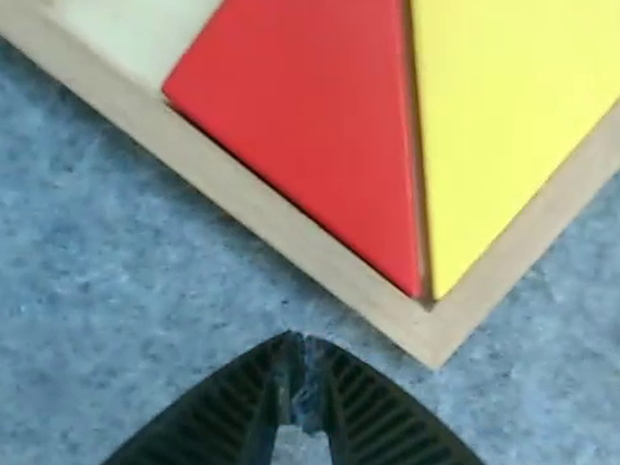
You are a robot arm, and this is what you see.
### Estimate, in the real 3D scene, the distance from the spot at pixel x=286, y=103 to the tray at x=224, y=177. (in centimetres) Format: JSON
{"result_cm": 2.3}

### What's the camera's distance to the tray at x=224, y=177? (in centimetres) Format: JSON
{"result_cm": 14.0}

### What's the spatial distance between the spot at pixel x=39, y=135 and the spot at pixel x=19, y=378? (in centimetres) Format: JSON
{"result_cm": 6.2}

